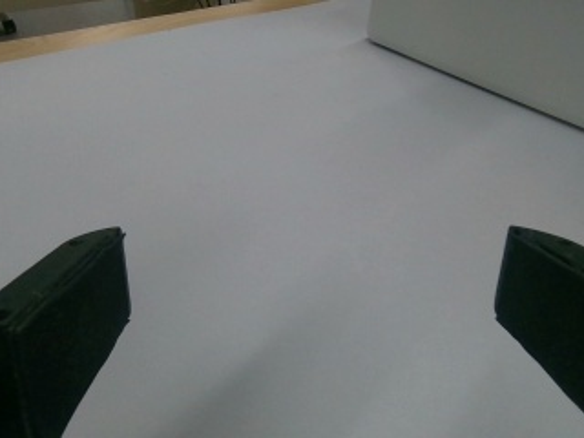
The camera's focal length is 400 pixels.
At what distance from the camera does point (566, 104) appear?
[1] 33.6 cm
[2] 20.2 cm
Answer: [1] 33.6 cm
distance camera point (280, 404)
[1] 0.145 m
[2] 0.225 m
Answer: [1] 0.145 m
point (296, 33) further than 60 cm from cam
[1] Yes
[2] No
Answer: [2] No
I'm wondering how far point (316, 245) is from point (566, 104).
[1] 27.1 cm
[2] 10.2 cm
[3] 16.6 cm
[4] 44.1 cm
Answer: [1] 27.1 cm
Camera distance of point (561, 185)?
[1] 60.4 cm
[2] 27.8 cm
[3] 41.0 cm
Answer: [2] 27.8 cm
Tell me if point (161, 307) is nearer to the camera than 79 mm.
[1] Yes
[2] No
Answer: [2] No
